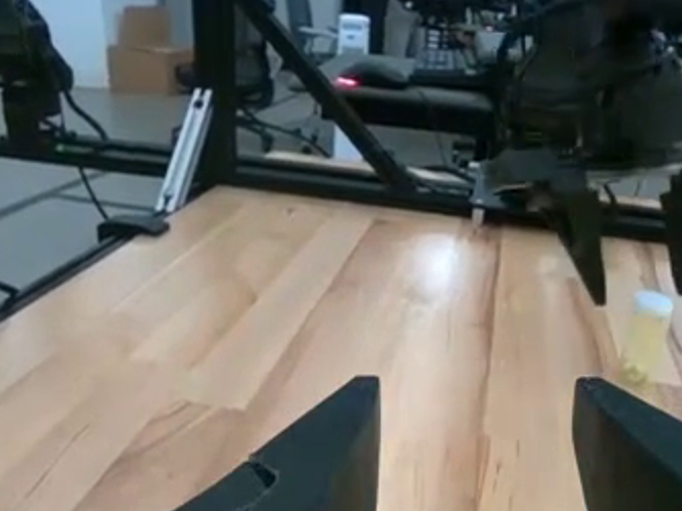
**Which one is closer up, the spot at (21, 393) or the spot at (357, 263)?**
The spot at (21, 393).

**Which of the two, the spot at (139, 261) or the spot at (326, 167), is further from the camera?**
The spot at (326, 167) is farther.

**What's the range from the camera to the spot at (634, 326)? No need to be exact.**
Roughly 42 centimeters from the viewpoint.

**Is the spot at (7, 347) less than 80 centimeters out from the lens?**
Yep.

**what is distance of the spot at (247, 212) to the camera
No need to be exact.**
Close to 72 centimeters.

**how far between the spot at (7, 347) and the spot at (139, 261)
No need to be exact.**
The distance is about 15 centimeters.

